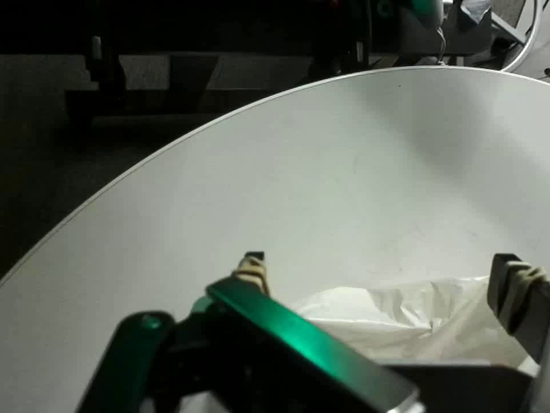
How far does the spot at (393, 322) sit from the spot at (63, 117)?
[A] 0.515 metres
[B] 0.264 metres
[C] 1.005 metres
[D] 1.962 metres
[C] 1.005 metres

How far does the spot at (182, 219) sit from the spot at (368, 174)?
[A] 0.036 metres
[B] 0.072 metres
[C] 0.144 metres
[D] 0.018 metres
[C] 0.144 metres

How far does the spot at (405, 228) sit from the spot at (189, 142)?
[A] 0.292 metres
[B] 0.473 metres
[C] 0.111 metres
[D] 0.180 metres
[D] 0.180 metres

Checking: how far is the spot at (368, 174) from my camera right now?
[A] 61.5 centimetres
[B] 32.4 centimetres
[B] 32.4 centimetres

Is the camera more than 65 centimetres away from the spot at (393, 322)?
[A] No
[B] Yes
[A] No

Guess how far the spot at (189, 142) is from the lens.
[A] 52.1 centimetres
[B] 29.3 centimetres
[B] 29.3 centimetres

